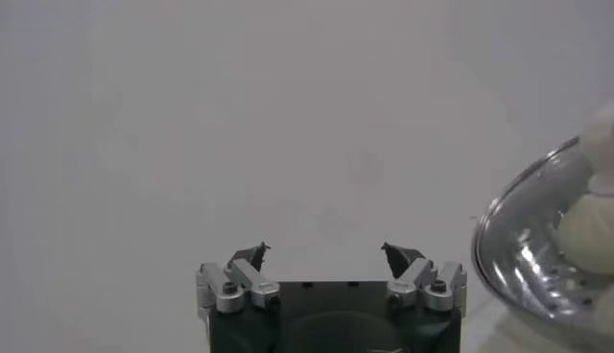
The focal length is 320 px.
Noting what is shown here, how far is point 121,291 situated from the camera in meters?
0.51

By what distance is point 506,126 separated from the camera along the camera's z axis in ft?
1.78

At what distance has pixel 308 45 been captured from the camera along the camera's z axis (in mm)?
499

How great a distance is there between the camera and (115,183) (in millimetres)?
488

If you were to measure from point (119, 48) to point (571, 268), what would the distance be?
0.61 meters

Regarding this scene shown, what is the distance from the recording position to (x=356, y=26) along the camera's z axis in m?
0.50

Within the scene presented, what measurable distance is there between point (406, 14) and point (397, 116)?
0.539 feet

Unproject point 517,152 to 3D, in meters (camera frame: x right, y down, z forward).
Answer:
(0.364, -0.043, 0.546)

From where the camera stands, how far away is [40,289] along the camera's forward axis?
49.2 centimetres

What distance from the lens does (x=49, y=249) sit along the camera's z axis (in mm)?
487

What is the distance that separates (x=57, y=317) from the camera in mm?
500

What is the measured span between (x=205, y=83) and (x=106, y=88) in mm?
146

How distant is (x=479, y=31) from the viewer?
1.731 ft

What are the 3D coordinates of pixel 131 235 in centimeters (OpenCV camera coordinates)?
(-28.1, 9.2, 49.9)

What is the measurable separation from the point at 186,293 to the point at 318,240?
0.23 metres

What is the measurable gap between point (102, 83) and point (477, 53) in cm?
60.3

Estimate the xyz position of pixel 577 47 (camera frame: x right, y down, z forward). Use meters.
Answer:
(0.468, -0.227, 0.545)

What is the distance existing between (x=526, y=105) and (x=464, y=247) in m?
0.27
